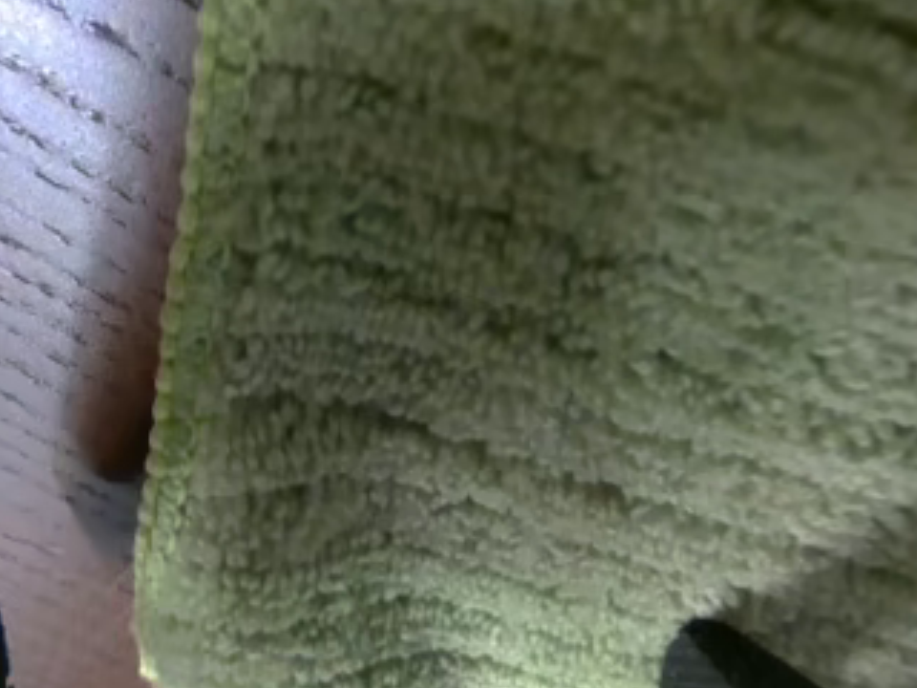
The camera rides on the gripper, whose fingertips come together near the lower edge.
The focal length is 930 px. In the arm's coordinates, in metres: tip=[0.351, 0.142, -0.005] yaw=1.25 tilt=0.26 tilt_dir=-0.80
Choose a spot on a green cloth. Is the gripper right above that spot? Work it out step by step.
Green cloth: pixel (714, 276)
Going straight down, the gripper lands at: (330, 680)
Error right in the image ~ 0.027 m
Error up in the image ~ 0.049 m
Image right, in the arm's axes = (cos(yaw), sin(yaw)) = (cos(1.25), sin(1.25)) = (0.315, 0.949)
Image up, in the arm's axes = (-sin(yaw), cos(yaw)) = (-0.949, 0.315)
Move = error right * image right + error up * image up = 0.027 * (0.315, 0.949) + 0.049 * (-0.949, 0.315) = (-0.038, 0.041) m
Target = tip + move = (0.351, 0.142) + (-0.038, 0.041) = (0.313, 0.183) m
Distance to move = sqrt((-0.038)**2 + 0.041**2) = 0.056 m
Lined up (within 0.02 m)? 0.056 >= 0.02, so no
